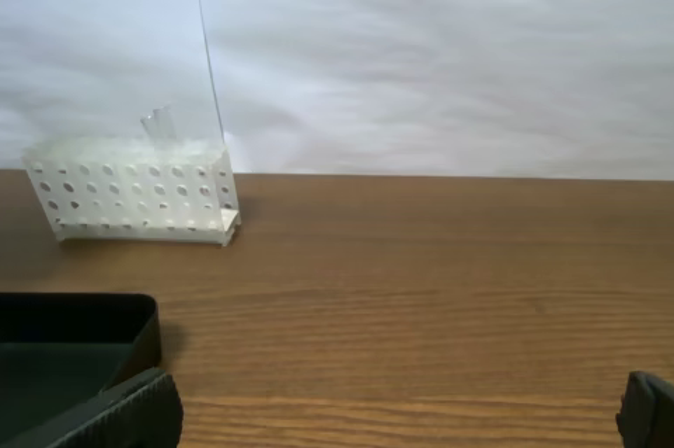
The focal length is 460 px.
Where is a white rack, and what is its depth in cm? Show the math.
Location: (125, 188)
Endpoints: (130, 239), (133, 139)
Size in pixels = √((133 − 130)² + (239 − 139)²) = 100 px
Physical size ≈ 10.0 cm
Distance = focal length × physical size / size in pixels = 460 × 10.0 / 100 = 46.0 cm
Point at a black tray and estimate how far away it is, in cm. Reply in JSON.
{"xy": [74, 340], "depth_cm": 34.1}
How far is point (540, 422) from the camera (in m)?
0.301
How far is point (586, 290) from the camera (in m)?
0.426
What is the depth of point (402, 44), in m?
0.548
